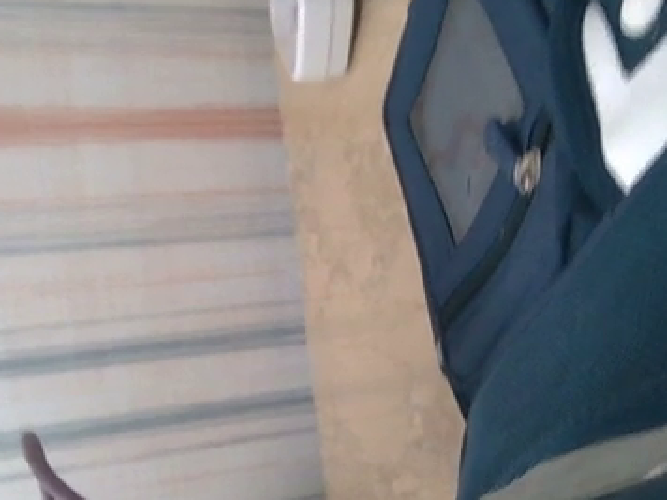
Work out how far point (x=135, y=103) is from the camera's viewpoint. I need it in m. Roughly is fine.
About 0.75 m.
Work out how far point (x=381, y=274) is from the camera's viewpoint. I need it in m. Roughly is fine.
About 0.54 m.
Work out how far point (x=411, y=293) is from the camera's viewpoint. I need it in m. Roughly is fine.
About 0.50 m.
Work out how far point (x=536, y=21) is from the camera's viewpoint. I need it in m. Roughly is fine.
About 0.24 m.
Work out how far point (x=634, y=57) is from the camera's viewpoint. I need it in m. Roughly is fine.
About 0.18 m.
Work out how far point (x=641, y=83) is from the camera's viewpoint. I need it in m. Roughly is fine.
About 0.18 m.
